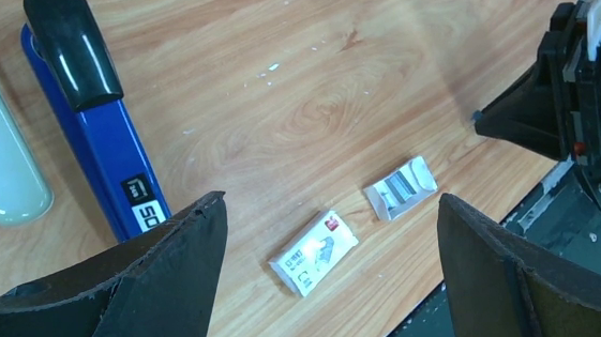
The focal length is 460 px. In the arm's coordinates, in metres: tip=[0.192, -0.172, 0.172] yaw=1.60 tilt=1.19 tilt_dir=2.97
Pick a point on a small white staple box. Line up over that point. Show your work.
Small white staple box: at (325, 241)
Spot straight below the gripper: (213, 230)
Gap right in the picture ≈ 0.071 m
Gap up in the picture ≈ -0.005 m
Picture right, in the arm's axes = (cos(yaw), sin(yaw)) = (cos(1.60), sin(1.60)) = (-0.029, 1.000)
Picture up, in the arm's axes = (-sin(yaw), cos(yaw)) = (-1.000, -0.029)
Move = gap right * picture right + gap up * picture up = 0.071 * (-0.029, 1.000) + (-0.005) * (-1.000, -0.029) = (0.003, 0.071) m
Goal = tip + move = (0.192, -0.172) + (0.003, 0.071) = (0.195, -0.101) m
Length of the move = sqrt(0.003^2 + 0.071^2) = 0.071 m
Already lined up (within 0.02 m)? 0.071 >= 0.02, so no
